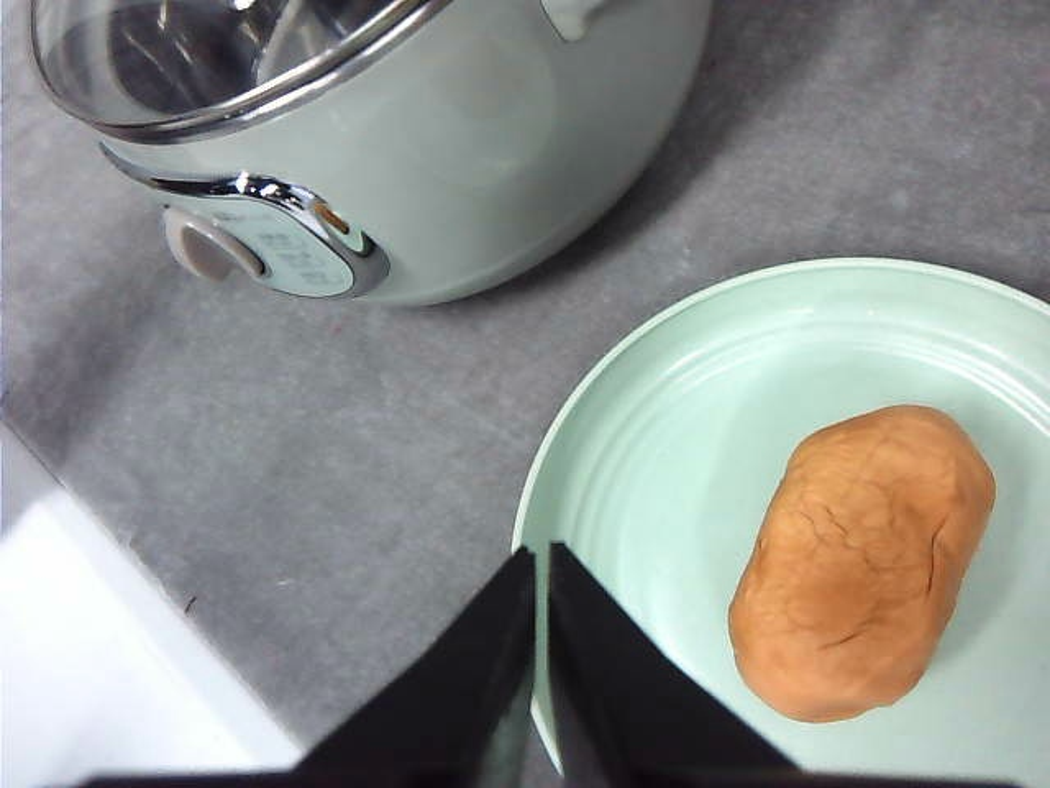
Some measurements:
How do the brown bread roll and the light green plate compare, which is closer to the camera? The brown bread roll is in front.
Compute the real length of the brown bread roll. It measures roughly 0.089 m.
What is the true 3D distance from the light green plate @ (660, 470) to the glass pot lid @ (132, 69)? They're about 0.259 m apart.
